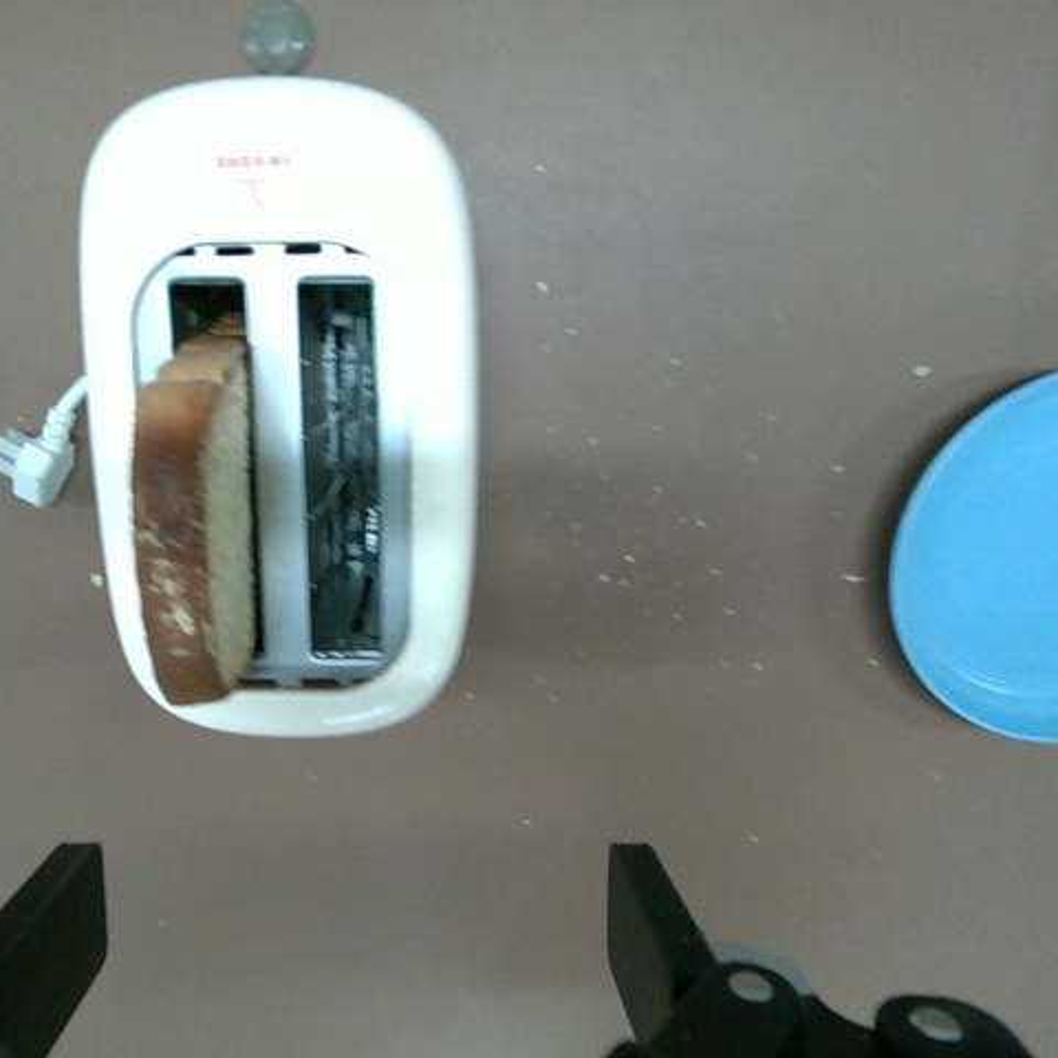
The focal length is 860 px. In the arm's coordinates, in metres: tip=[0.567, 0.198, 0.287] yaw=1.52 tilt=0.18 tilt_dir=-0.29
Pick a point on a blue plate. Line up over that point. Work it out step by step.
Blue plate: pixel (1001, 563)
Spot straight below the gripper: (400, 612)
Offset right in the image ≈ 0.304 m
Offset up in the image ≈ -0.032 m, ignoring height (the point only appears above the landing spot because of the viewpoint)
Image right, in the arm's axes = (cos(yaw), sin(yaw)) = (cos(1.52), sin(1.52)) = (0.051, 0.999)
Image up, in the arm's axes = (-sin(yaw), cos(yaw)) = (-0.999, 0.051)
Move = offset right × image right + offset up × image up = 0.304 × (0.051, 0.999) + (-0.032) × (-0.999, 0.051) = (0.047, 0.302) m
Target = tip + move = (0.567, 0.198) + (0.047, 0.302) = (0.614, 0.500) m
Distance to move = √(0.047² + 0.302²) = 0.306 m
Lined up before moving (within 0.02 m)? 0.306 ≥ 0.02, so no
